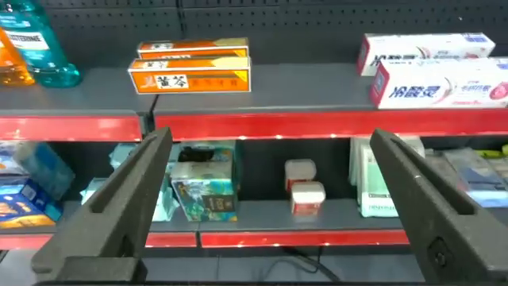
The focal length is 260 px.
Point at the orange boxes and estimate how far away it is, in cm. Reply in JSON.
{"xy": [190, 67], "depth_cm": 39.5}
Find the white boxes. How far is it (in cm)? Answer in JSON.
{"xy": [436, 71], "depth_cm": 34.5}
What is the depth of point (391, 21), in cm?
57.0
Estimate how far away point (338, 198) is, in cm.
74.7
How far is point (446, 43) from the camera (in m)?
0.40
